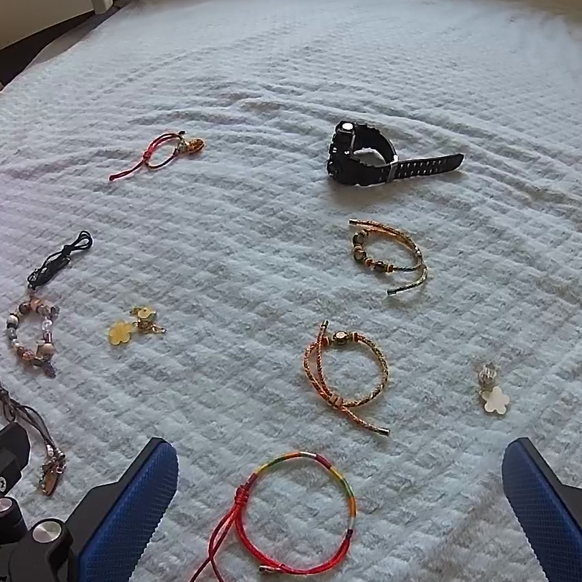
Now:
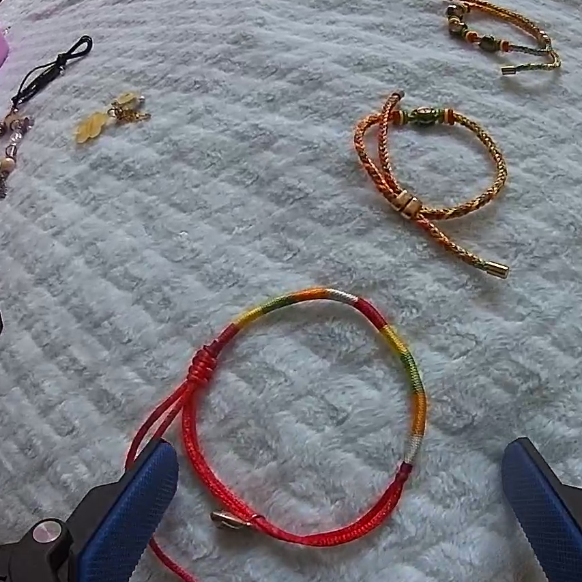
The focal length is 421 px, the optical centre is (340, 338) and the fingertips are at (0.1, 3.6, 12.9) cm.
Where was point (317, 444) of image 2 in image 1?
[305, 527]
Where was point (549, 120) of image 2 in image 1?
[416, 326]
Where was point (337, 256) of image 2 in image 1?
[302, 433]
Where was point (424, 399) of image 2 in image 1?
[354, 499]
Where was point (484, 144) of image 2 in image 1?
[375, 354]
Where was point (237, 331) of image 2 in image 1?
[257, 476]
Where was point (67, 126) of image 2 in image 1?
[96, 326]
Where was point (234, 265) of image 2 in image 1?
[247, 440]
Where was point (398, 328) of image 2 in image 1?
[337, 467]
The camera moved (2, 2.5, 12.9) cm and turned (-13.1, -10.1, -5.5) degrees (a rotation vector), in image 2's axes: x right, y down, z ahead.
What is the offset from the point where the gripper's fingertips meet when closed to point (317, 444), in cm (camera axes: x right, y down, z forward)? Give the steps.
Match in image 1: (305, 527)
Lens distortion: too large to triangulate
Estimated depth: about 11.4 cm
Right of the camera = (x - centre x) * depth / focal length = (317 - 340) * 11.4 / 421 = -0.6 cm
Down from the camera = (y - centre y) * depth / focal length = (444 - 338) * 11.4 / 421 = 2.9 cm
From the fingertips = (right, down, depth) - fingertips = (-0.6, 2.9, 11.4) - (0.1, 3.6, 12.9) = (-0.7, -0.7, -1.5) cm
Would the fingertips close on that exact spot? maybe
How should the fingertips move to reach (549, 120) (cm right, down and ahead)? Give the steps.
Match in image 1: (416, 326)
Lens distortion: too large to triangulate
Estimated depth: about 14.1 cm
Right of the camera: about 8.7 cm
Down from the camera: about -9.0 cm
From the fingertips = (right, down, depth) - fingertips = (8.7, -9.0, 14.1) - (0.1, 3.6, 12.9) = (8.6, -12.6, 1.2) cm
Would the fingertips close on that exact spot? no
